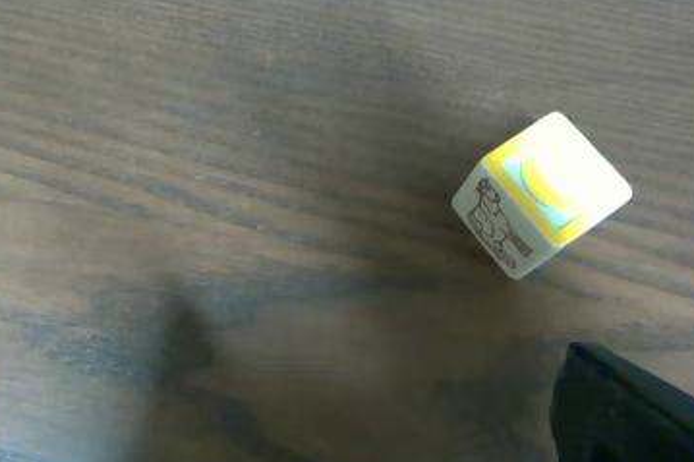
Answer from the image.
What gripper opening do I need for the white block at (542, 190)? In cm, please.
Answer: 4.0 cm
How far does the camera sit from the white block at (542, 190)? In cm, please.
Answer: 16.2 cm
